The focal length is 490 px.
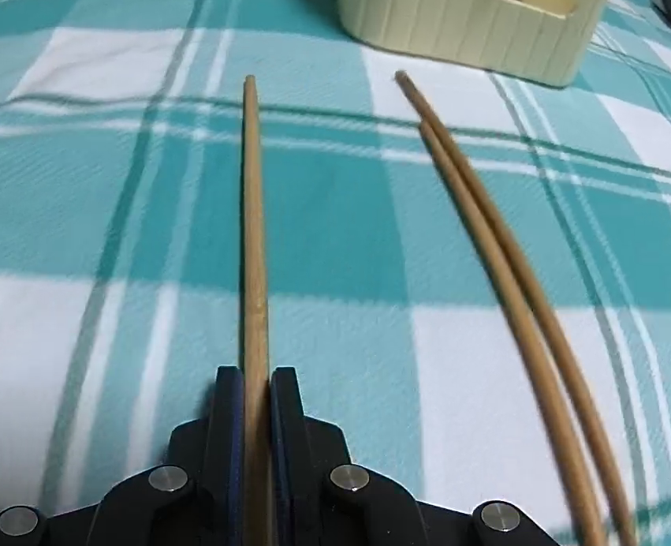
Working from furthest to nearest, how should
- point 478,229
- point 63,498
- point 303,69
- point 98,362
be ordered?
point 303,69 > point 478,229 > point 98,362 > point 63,498

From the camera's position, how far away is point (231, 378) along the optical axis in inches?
4.51

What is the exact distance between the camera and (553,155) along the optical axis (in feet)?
0.73

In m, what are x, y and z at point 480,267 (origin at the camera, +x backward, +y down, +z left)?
(-0.169, -0.002, -0.052)

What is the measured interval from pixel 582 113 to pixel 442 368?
8.25 inches

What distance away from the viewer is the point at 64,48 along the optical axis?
21.1 centimetres

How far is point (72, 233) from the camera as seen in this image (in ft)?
0.47

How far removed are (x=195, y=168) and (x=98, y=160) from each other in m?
0.04

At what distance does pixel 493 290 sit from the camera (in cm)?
16.4

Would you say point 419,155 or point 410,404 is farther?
point 419,155

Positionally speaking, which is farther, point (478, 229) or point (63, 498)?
point (478, 229)

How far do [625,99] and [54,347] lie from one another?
371 millimetres

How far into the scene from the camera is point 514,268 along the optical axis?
169 millimetres

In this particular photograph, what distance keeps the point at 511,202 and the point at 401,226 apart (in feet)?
0.18

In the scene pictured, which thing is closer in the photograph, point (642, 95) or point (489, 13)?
point (489, 13)

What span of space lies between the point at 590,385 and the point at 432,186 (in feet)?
0.32

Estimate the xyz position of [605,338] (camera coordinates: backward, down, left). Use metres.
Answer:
(-0.159, 0.024, -0.101)

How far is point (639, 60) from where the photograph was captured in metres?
0.36

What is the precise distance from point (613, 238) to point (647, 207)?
4.9 centimetres

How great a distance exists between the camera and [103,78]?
198mm

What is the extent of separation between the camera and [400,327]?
14.8 centimetres

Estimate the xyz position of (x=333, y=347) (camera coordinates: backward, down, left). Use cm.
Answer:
(-14.0, 2.1, 0.0)

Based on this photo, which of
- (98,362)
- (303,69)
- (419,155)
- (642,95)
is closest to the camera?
(98,362)
